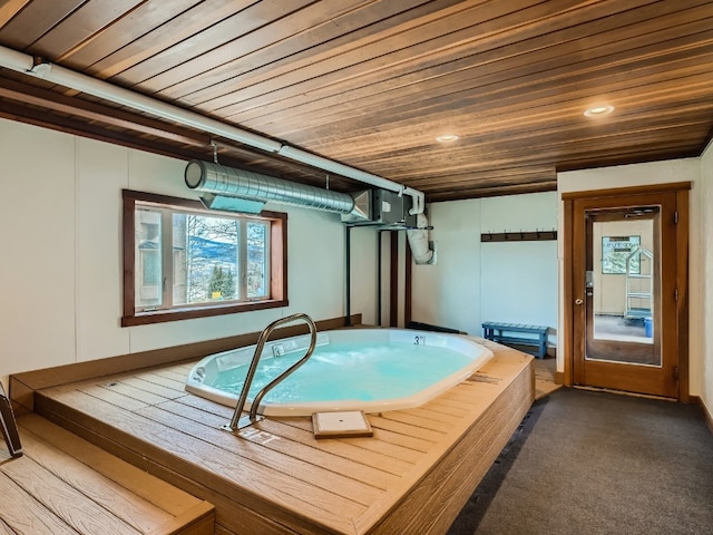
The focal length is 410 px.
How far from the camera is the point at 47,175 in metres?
2.82

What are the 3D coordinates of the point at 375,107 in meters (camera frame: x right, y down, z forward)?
(0.12, -1.02, 2.62)

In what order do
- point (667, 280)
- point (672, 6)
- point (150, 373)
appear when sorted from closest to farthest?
point (672, 6) < point (150, 373) < point (667, 280)

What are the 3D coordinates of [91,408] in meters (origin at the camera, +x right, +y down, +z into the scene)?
(-1.54, 0.82, 2.39)

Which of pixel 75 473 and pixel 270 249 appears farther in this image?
pixel 270 249

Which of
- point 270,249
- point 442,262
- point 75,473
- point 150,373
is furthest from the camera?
point 442,262

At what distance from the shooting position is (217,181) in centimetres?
332

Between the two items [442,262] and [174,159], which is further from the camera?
[442,262]

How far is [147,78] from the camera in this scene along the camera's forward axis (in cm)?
222

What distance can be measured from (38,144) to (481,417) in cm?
334

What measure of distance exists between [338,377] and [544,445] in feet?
6.25

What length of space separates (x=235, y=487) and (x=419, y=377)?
271cm

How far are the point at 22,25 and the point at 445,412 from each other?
2.69 metres

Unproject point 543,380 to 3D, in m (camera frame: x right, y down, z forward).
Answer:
(1.97, 1.20, 4.34)

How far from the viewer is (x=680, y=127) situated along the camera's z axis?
9.71 ft

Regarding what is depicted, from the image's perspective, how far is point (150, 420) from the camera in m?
2.21

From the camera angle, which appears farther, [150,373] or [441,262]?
[441,262]

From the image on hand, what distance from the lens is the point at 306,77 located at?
7.24 feet

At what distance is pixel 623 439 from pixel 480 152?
2.51 meters

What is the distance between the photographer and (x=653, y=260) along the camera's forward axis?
3.93 meters

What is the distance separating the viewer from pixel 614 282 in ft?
13.5

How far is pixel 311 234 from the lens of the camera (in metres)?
5.09

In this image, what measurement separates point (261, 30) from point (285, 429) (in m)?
1.87
